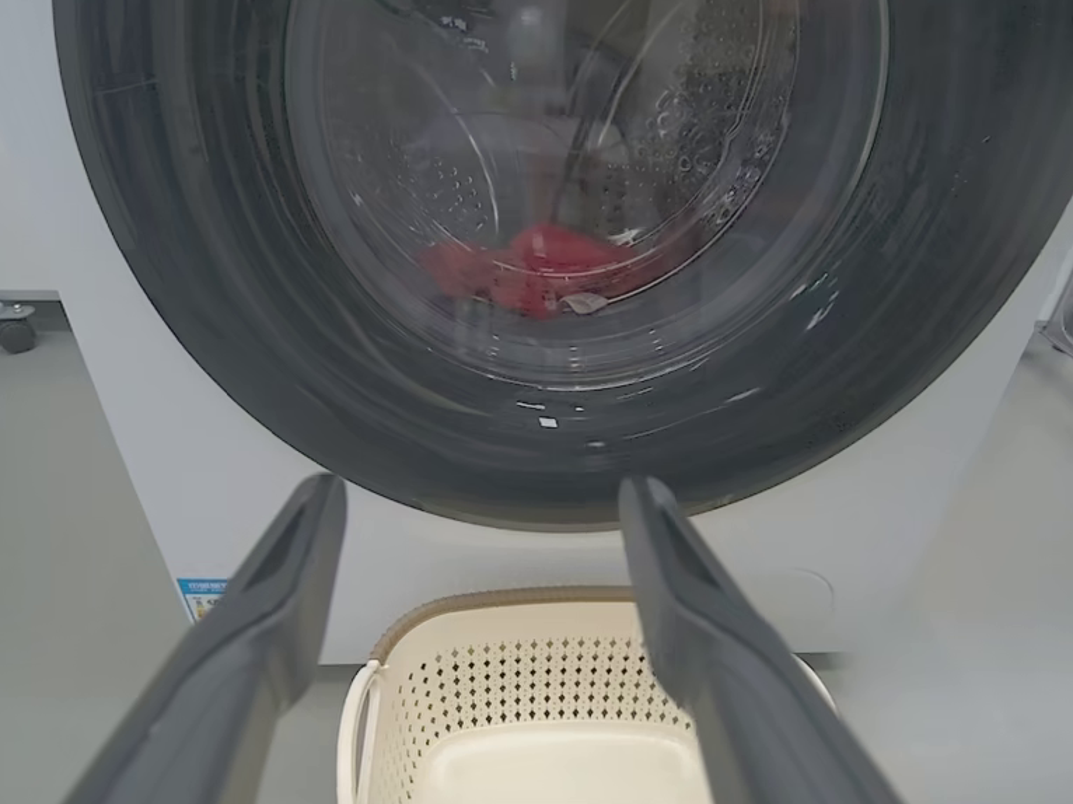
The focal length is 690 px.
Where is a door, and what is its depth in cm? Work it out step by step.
Pixel: (187, 243)
Edge pixels: (102, 210), (1061, 210)
Size in pixels = 1061 - 102 = 959 px
Actual size ≈ 45.6 cm
Distance = focal length * actual size / size in pixels = 690 * 45.6 / 959 = 32.8 cm
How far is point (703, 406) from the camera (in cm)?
39.7
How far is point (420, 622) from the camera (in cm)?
46.4
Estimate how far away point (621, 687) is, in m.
0.507
